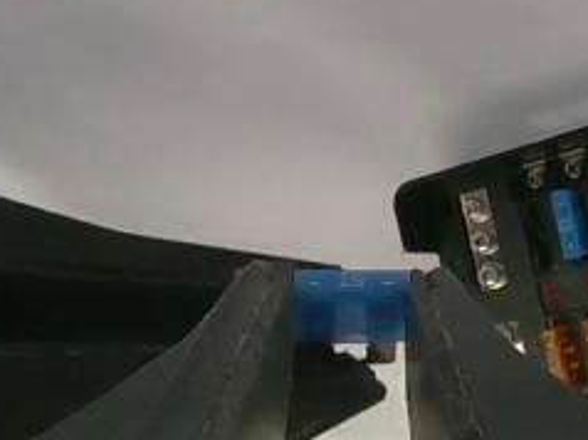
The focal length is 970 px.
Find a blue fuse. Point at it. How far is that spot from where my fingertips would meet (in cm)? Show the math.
Where the fingertips would meet: pixel (330, 287), depth ≈ 14.9 cm
Blue fuse: pixel (342, 305), depth ≈ 14.6 cm
Forward = object depth - fingertip depth = 14.6 - 14.9 = -0.3 cm
Right of the fingertips ≈ 0.2 cm
Down from the fingertips ≈ 0.2 cm
Distance = √(forward² + right² + down²) = √((-0.3)² + 0.2² + 0.2²) = 0.4 cm
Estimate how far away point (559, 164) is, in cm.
27.3
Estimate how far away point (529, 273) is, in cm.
27.8
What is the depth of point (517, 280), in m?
0.280
